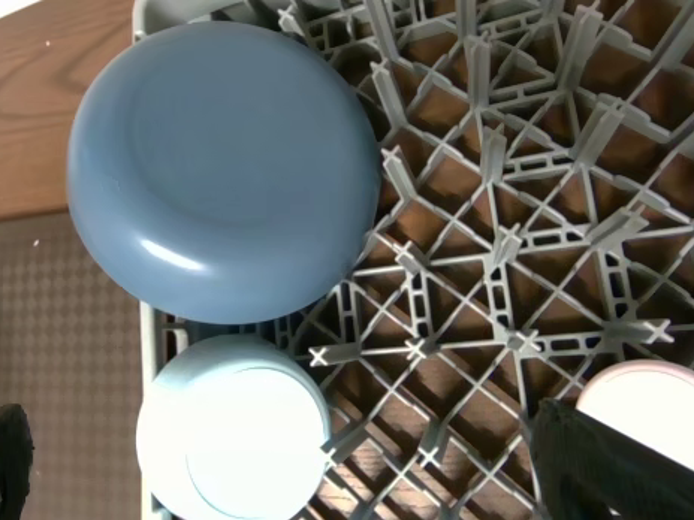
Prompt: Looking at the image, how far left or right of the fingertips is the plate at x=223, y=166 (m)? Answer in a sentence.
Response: The sideways correction needed to align the end effector with the plate at x=223, y=166 is 0.035 meters left.

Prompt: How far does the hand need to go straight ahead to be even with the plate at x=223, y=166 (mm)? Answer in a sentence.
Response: Moving straight along its axis, the tool tip reaches the level of the plate at x=223, y=166 after 191 millimeters.

